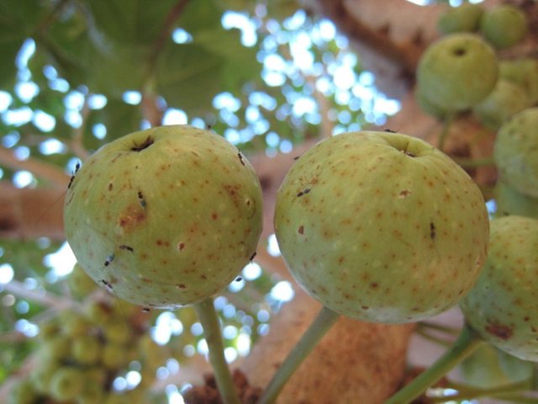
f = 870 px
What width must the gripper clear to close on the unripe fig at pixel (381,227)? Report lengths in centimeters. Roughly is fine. The physical width of the unripe fig at pixel (381,227) comes out to 4 cm.
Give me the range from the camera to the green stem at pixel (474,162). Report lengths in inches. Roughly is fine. The green stem at pixel (474,162) sits 9 in from the camera.
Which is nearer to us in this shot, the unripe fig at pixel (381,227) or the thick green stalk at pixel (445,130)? Between the unripe fig at pixel (381,227) and the thick green stalk at pixel (445,130), the one closer to the camera is the unripe fig.
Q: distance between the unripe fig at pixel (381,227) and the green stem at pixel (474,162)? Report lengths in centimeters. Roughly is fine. A straight line from the unripe fig at pixel (381,227) to the green stem at pixel (474,162) would be 8 cm long.
